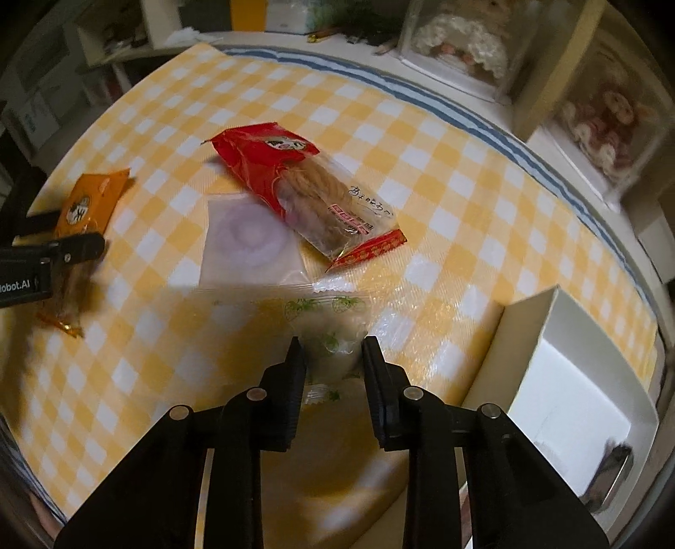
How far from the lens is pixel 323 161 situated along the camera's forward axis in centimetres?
13.2

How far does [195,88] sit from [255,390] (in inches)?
11.14

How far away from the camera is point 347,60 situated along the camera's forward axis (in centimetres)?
22.0

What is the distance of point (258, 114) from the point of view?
0.574 ft

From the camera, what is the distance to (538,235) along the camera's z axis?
152 mm

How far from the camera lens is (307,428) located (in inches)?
4.52

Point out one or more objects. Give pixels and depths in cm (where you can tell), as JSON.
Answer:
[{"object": "white open box", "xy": [582, 380]}, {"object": "flat clear sachet", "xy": [249, 243]}, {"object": "red snack packet", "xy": [295, 186], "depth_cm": 12.4}]

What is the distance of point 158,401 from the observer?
11.0 cm

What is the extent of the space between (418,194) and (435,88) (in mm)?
169

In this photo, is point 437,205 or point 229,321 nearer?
point 229,321

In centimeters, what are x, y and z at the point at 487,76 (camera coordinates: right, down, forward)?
(19.1, -24.4, 20.5)

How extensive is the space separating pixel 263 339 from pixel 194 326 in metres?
0.041

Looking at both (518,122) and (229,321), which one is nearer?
(229,321)

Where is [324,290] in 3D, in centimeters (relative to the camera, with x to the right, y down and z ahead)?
(-0.4, 0.8, 13.6)

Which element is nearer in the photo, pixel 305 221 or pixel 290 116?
pixel 305 221

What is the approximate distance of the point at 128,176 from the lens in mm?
150

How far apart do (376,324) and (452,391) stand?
0.059 meters

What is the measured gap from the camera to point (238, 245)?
138mm
